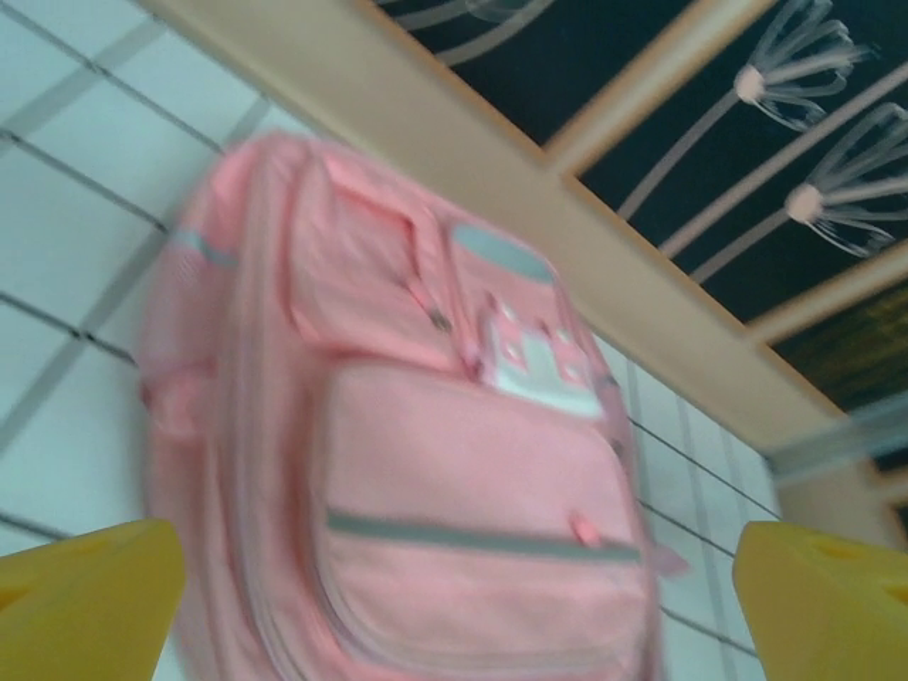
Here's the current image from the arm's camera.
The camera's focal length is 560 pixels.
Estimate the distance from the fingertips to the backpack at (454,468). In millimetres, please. ~202mm
